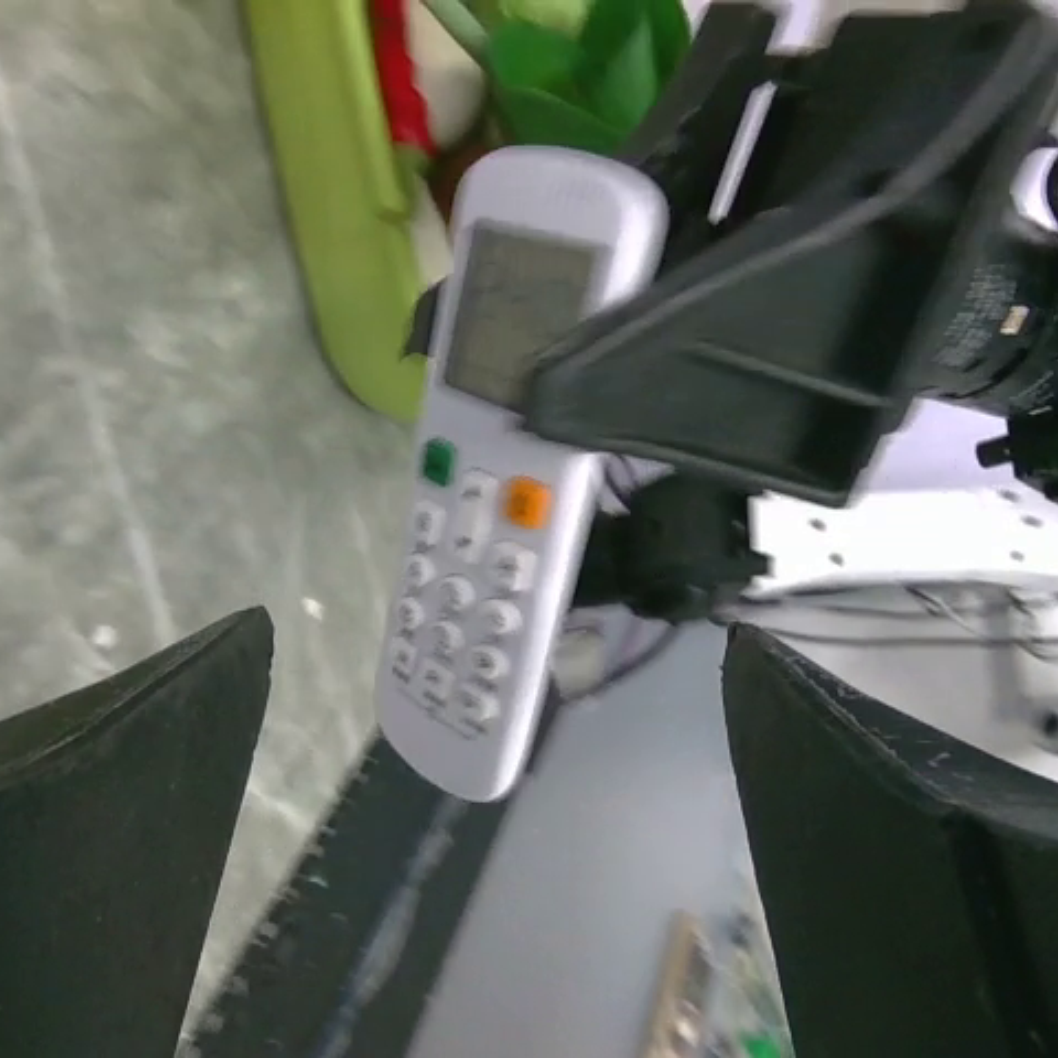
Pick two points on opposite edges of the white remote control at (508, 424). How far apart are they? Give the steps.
Actual size ≈ 14.2 cm
Edges: (422, 772), (576, 154)
Size in pixels = √((576 - 422)² + (772 - 154)²) = 637 px
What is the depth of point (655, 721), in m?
0.731
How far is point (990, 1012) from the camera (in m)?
0.066
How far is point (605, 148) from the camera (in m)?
0.340
